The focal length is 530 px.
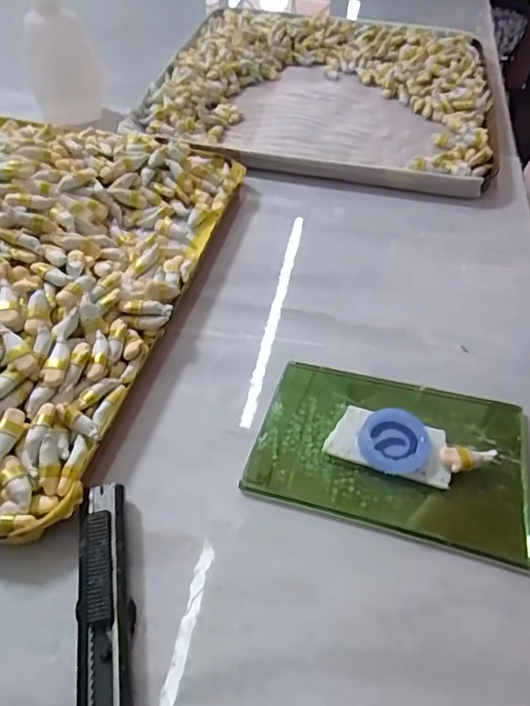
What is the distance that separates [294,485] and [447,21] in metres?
0.63

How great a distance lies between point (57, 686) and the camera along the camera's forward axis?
0.518ft

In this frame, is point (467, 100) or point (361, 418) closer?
point (361, 418)

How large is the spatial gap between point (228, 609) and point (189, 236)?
0.625 ft

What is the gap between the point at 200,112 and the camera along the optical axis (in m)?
0.37

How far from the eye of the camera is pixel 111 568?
0.562 feet

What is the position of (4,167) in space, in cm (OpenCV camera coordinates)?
(-12.9, -9.2, 26.4)

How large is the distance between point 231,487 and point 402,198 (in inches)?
8.50

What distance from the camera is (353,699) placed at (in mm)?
158

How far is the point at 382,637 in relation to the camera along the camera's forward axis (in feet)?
0.55

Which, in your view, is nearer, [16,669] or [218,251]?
[16,669]

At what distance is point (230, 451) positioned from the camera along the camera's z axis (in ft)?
0.69

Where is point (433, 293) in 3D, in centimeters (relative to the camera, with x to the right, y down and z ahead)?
(8.7, -3.1, 27.5)

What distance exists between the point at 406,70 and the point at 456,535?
36.6cm

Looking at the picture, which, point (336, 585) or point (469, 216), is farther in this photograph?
point (469, 216)

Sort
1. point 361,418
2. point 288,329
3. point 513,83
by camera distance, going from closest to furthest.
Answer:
point 361,418, point 288,329, point 513,83

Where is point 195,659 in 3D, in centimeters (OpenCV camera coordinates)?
(-2.2, 9.5, 16.3)

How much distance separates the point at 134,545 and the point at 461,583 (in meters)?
0.11

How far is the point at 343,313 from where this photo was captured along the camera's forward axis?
264 mm

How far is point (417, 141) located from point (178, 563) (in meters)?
0.32

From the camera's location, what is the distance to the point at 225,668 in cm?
16.2

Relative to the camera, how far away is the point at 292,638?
0.17 metres

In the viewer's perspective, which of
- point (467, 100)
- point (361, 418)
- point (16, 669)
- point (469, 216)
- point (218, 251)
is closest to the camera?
point (16, 669)
